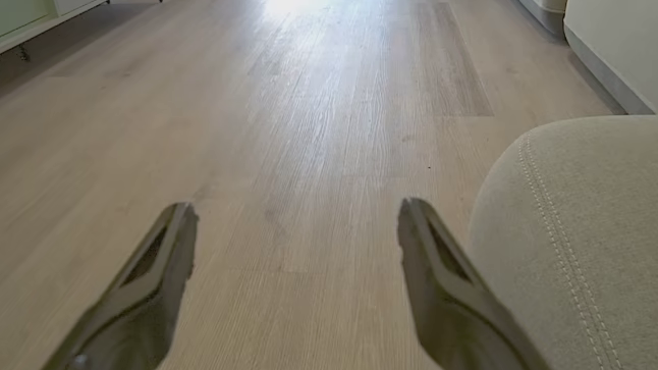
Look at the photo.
> What's the camera depth reading for pixel [431, 92]?
The distance from the camera to pixel [431, 92] is 1.42 metres.
> Out of pixel [295, 345] and pixel [330, 137], which one is the farther away?
Out of pixel [295, 345] and pixel [330, 137], the one further from the camera is pixel [330, 137].
> Distance between pixel [488, 140] and pixel [235, 86] please
Going straight from pixel [488, 140] to pixel [235, 86] covers 0.75 metres.
> Distance of pixel [555, 50] relative to pixel [295, 345]?
A string stretched from pixel [295, 345] to pixel [555, 50] would measure 1.36 metres.
> For this image, is the camera closer to pixel [488, 140] or not, when compared with pixel [235, 86]?
Yes
> Say the depth of pixel [555, 50].
Pixel [555, 50] lies at roughly 1.64 metres from the camera.
> Determine whether pixel [38, 209] is located at a distance greater than 0.42 metres from the camera.
Yes
